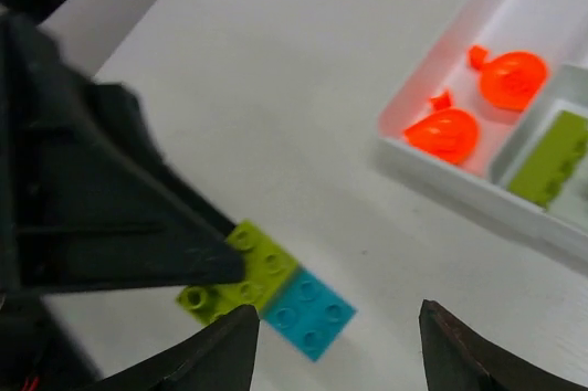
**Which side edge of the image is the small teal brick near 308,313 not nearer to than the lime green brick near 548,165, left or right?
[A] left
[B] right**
B

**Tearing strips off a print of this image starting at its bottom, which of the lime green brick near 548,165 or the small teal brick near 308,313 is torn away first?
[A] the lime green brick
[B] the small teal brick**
B

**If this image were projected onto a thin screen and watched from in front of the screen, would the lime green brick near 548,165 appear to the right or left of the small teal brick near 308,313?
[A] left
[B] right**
B

